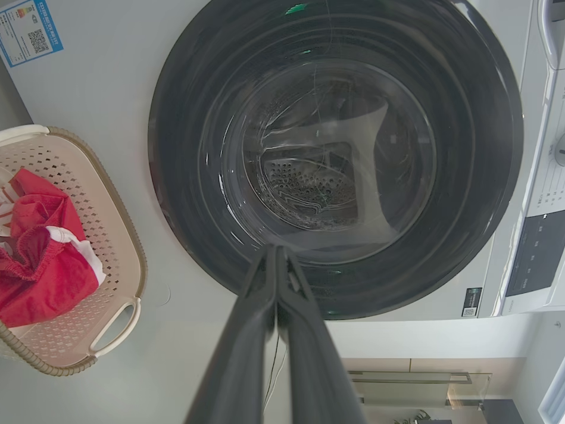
1. The surface at x=186, y=77 is how far from the camera?
33.6 centimetres
2. Give the 3D distance separating the surface at x=295, y=110 and the surface at x=97, y=197.
31.5 centimetres
3. The surface at x=164, y=386 or the surface at x=177, y=64, which one's closer?
the surface at x=177, y=64
4. Can you tell if the surface at x=220, y=203 is more than 20 centimetres away from the camera?
yes
5. the camera and the surface at x=295, y=110 less than 63 centimetres apart?
yes
